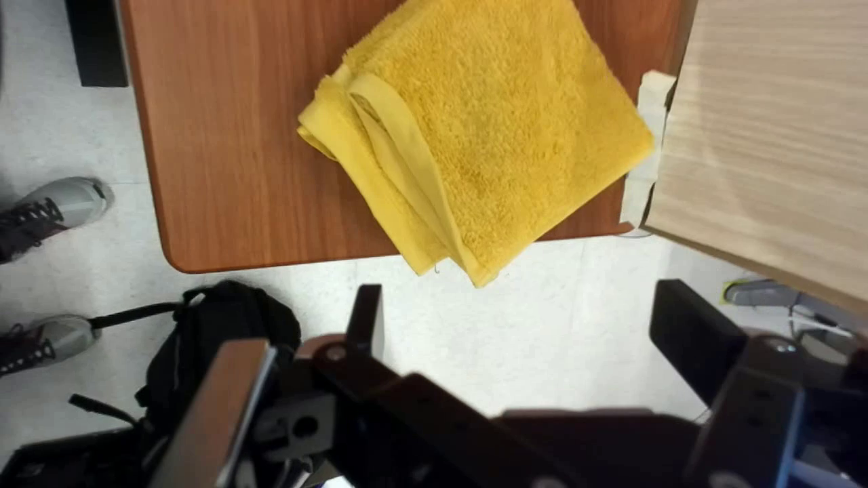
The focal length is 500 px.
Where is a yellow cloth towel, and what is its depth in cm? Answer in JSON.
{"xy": [475, 120], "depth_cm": 31.1}
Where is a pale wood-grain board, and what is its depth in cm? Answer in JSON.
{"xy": [761, 192], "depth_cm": 35.1}
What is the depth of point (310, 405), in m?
0.111
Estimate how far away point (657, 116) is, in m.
0.393
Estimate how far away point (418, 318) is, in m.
1.289
